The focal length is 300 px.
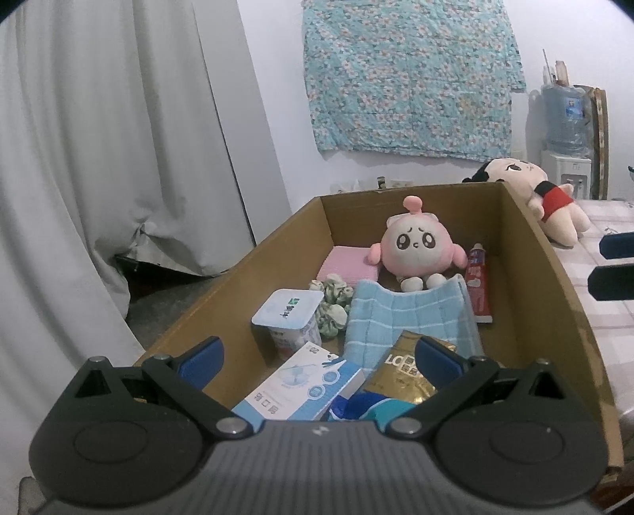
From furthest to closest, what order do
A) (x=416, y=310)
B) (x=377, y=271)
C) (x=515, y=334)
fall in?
(x=377, y=271) → (x=416, y=310) → (x=515, y=334)

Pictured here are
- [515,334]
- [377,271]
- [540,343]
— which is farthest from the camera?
[377,271]

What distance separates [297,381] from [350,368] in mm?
44

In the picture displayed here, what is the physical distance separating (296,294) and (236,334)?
0.242 feet

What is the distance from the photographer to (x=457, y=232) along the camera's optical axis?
0.357 meters

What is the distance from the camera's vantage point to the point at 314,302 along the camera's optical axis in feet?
0.907

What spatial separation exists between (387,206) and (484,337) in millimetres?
219

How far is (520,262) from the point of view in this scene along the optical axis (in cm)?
23.0

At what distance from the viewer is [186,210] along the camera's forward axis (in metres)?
1.389

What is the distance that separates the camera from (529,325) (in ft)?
0.633

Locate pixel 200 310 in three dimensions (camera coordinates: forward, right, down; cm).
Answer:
(21.8, -9.1, 3.1)

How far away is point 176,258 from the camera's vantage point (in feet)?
4.768

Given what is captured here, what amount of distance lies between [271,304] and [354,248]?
0.175 m

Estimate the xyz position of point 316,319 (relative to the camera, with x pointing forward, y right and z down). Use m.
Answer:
(0.301, -0.001, 0.051)

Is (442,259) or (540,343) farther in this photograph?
(442,259)

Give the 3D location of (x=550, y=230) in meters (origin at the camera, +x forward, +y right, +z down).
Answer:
(0.317, 0.323, -0.055)

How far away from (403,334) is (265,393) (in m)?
0.123

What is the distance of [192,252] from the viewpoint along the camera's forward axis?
4.774 feet

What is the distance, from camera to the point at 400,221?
0.350m

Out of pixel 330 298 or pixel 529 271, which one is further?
pixel 330 298

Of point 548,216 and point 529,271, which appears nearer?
point 529,271

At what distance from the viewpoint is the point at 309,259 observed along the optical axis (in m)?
0.379

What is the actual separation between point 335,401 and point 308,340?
74 millimetres
